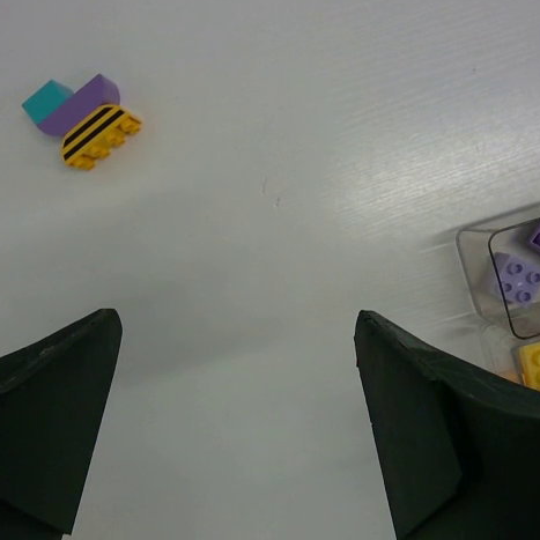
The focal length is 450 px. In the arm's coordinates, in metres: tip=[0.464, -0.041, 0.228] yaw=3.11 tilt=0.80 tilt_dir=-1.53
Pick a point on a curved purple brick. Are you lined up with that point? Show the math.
Curved purple brick: at (100, 91)
Spot straight below the gripper: (266, 265)
Error right in the picture ≈ -0.120 m
Error up in the picture ≈ 0.130 m
Picture right, in the arm's axes = (cos(yaw), sin(yaw)) = (cos(3.11), sin(3.11)) = (-1.000, 0.032)
Picture up, in the arm's axes = (-sin(yaw), cos(yaw)) = (-0.032, -1.000)
Move = error right * picture right + error up * picture up = -0.120 * (-1.000, 0.032) + 0.130 * (-0.032, -1.000) = (0.116, -0.134) m
Target = tip + move = (0.464, -0.041) + (0.116, -0.134) = (0.580, -0.175) m
Distance to move = sqrt(0.116^2 + (-0.134)^2) = 0.177 m
Lined up (within 0.02 m)? 0.177 >= 0.02, so no
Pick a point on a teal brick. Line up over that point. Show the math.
Teal brick: at (43, 103)
Spot straight below the gripper: (266, 265)
Error right in the picture ≈ -0.165 m
Error up in the picture ≈ 0.124 m
Picture right, in the arm's axes = (cos(yaw), sin(yaw)) = (cos(3.11), sin(3.11)) = (-1.000, 0.032)
Picture up, in the arm's axes = (-sin(yaw), cos(yaw)) = (-0.032, -1.000)
Move = error right * picture right + error up * picture up = -0.165 * (-1.000, 0.032) + 0.124 * (-0.032, -1.000) = (0.161, -0.129) m
Target = tip + move = (0.464, -0.041) + (0.161, -0.129) = (0.625, -0.170) m
Distance to move = sqrt(0.161^2 + (-0.129)^2) = 0.206 m
Lined up already (within 0.02 m)? 0.206 >= 0.02, so no
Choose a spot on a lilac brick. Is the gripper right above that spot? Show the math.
Lilac brick: at (520, 276)
Spot straight below the gripper: (266, 265)
Error right in the picture ≈ 0.191 m
Error up in the picture ≈ -0.006 m
Picture right, in the arm's axes = (cos(yaw), sin(yaw)) = (cos(3.11), sin(3.11)) = (-1.000, 0.032)
Picture up, in the arm's axes = (-sin(yaw), cos(yaw)) = (-0.032, -1.000)
Move = error right * picture right + error up * picture up = 0.191 * (-1.000, 0.032) + (-0.006) * (-0.032, -1.000) = (-0.191, 0.012) m
Target = tip + move = (0.464, -0.041) + (-0.191, 0.012) = (0.273, -0.029) m
Distance to move = sqrt((-0.191)^2 + 0.012^2) = 0.191 m
Lined up (within 0.02 m)? 0.191 >= 0.02, so no
